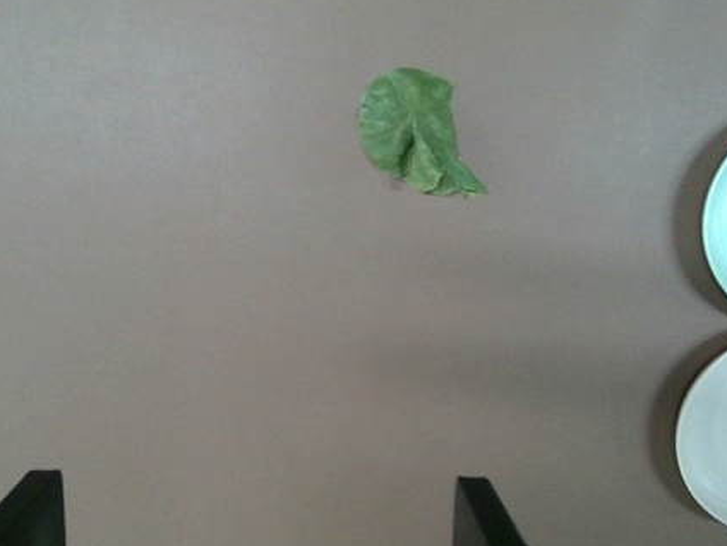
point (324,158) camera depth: 0.601 metres
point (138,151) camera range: 0.589 metres
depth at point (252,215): 0.605 metres
